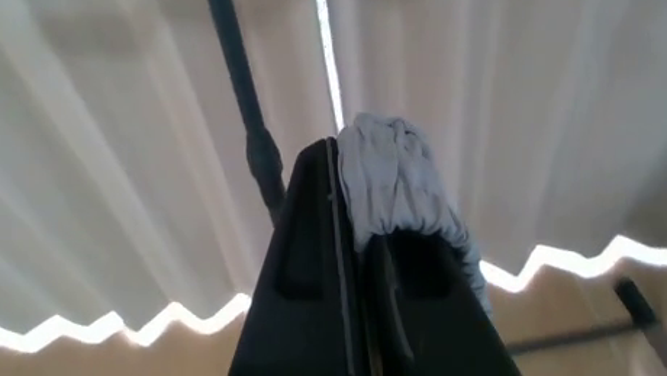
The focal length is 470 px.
Prompt: the depth at point (x=528, y=333)?
a. 28 inches
b. 17 inches
c. 46 inches
Response: c

Prompt: Less than 70 inches between the lens and point (x=541, y=52)?
a. Yes
b. No
Response: a

Prompt: Point (x=589, y=251) closer than 100 inches to the lens?
a. No
b. Yes
Response: b

Prompt: Tell me the distance between point (x=379, y=190) and point (x=264, y=93).
a. 4 inches
b. 7 inches
c. 28 inches
d. 15 inches
Response: c

Prompt: point (x=264, y=93) further from lens than point (x=379, y=190)
a. No
b. Yes
Response: b

Prompt: depth of point (x=190, y=7)
a. 6 inches
b. 12 inches
c. 25 inches
d. 3 inches
Response: c

Prompt: Could you work out the distance between point (x=110, y=173) and point (x=589, y=251)?
a. 139 inches
b. 95 inches
c. 44 inches
d. 64 inches
Response: c

Prompt: What's the camera depth reading for point (x=110, y=173)?
a. 22 inches
b. 33 inches
Response: b

